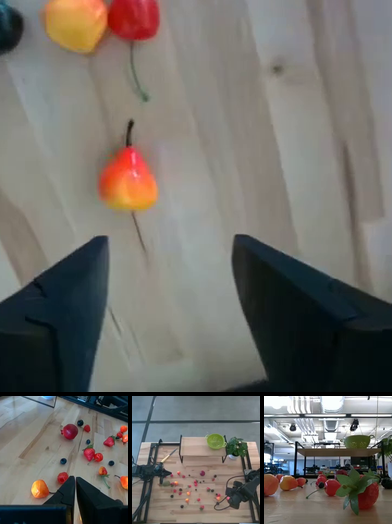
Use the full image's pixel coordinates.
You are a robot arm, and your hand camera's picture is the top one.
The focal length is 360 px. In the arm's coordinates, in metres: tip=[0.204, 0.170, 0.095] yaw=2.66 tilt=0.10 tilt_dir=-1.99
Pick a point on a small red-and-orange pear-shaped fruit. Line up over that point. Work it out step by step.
Small red-and-orange pear-shaped fruit: at (128, 181)
Spot straight below the gripper: (163, 182)
Offset right in the image ≈ -0.020 m
Offset up in the image ≈ 0.005 m
Image right, in the arm's axes = (cos(yaw), sin(yaw)) = (cos(2.66), sin(2.66)) = (-0.886, 0.463)
Image up, in the arm's axes = (-sin(yaw), cos(yaw)) = (-0.463, -0.886)
Move = offset right × image right + offset up × image up = -0.020 × (-0.886, 0.463) + 0.005 × (-0.463, -0.886) = (0.015, -0.014) m
New position = tip + move = (0.204, 0.170) + (0.015, -0.014) = (0.219, 0.156) m
Length of the move = √(0.015² + (-0.014)²) = 0.021 m
Lined up already (within 0.02 m)? 0.021 ≥ 0.02, so no
